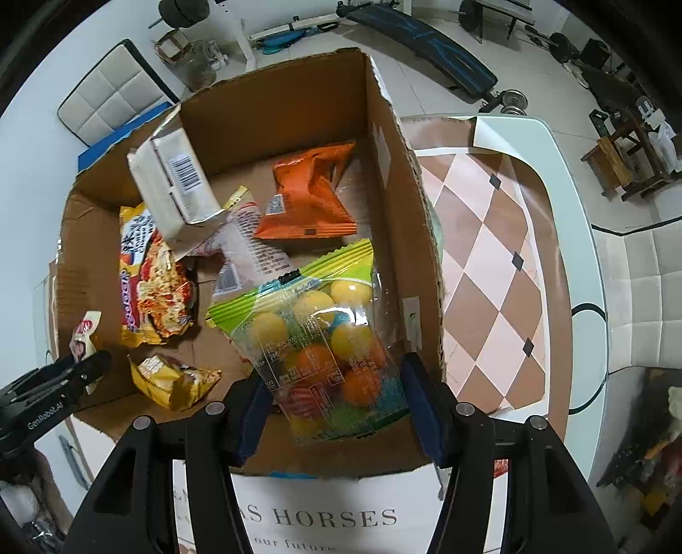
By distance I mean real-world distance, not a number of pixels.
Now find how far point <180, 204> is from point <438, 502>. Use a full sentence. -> A straight line from point <438, 502> to point <180, 204> would be 372 mm long.
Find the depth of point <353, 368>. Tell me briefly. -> Point <353, 368> is at a depth of 105 mm.
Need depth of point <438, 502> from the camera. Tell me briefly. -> The camera is separated from point <438, 502> by 199 mm.
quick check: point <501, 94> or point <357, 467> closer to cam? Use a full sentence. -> Of point <501, 94> and point <357, 467>, nearest the camera position is point <357, 467>.
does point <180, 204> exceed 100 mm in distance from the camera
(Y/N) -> Y
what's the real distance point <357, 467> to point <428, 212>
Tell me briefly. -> The 3D distance between point <357, 467> and point <428, 212> comes to 128 mm.
